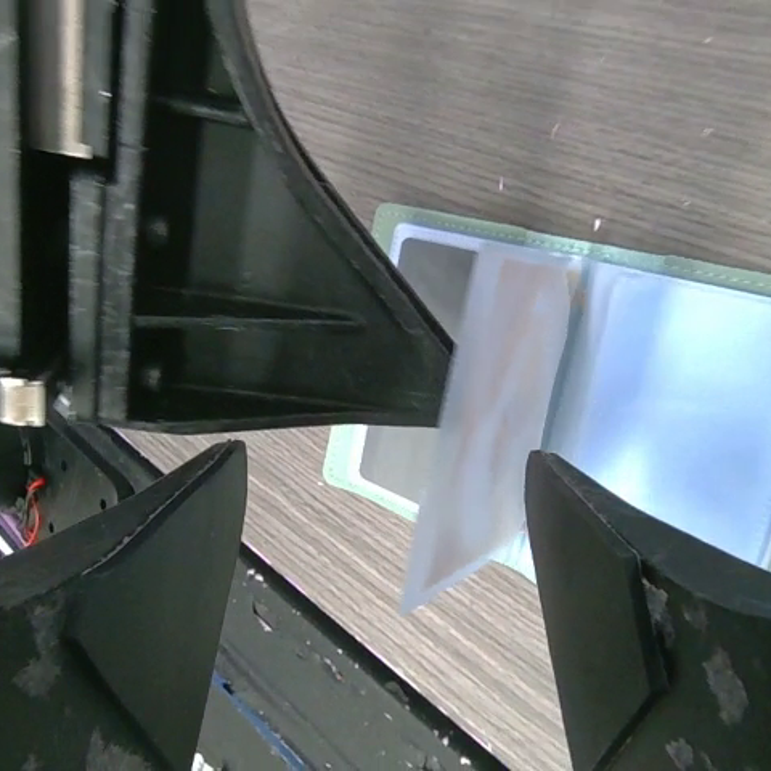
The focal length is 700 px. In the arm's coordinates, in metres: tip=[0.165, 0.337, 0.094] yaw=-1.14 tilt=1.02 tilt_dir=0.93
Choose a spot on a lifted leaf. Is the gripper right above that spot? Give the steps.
Lifted leaf: pixel (495, 418)
Going straight down, the gripper lands at: (454, 452)
Offset right in the picture ≈ 0.005 m
Offset up in the picture ≈ 0.009 m
Picture right, in the arm's axes = (cos(yaw), sin(yaw)) = (cos(-1.14), sin(-1.14)) = (0.418, -0.909)
Picture up, in the arm's axes = (-sin(yaw), cos(yaw)) = (0.909, 0.418)
Move = offset right · picture right + offset up · picture up = 0.005 · (0.418, -0.909) + 0.009 · (0.909, 0.418) = (0.010, -0.001) m
New position = tip + move = (0.165, 0.337) + (0.010, -0.001) = (0.175, 0.336) m
Distance to move = √(0.010² + (-0.001)²) = 0.010 m
Lined up (within 0.02 m)? 0.010 < 0.02, so yes
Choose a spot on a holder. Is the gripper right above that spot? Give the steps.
Holder: pixel (704, 386)
Going straight down, the gripper lands at: (454, 452)
Offset right in the picture ≈ 0.047 m
Offset up in the picture ≈ 0.017 m
Picture right, in the arm's axes = (cos(yaw), sin(yaw)) = (cos(-1.14), sin(-1.14)) = (0.418, -0.909)
Picture up, in the arm's axes = (-sin(yaw), cos(yaw)) = (0.909, 0.418)
Move = offset right · picture right + offset up · picture up = 0.047 · (0.418, -0.909) + 0.017 · (0.909, 0.418) = (0.035, -0.036) m
New position = tip + move = (0.165, 0.337) + (0.035, -0.036) = (0.200, 0.301) m
Distance to move = √(0.035² + (-0.036)²) = 0.050 m
Lined up (within 0.02 m)? 0.050 ≥ 0.02, so no
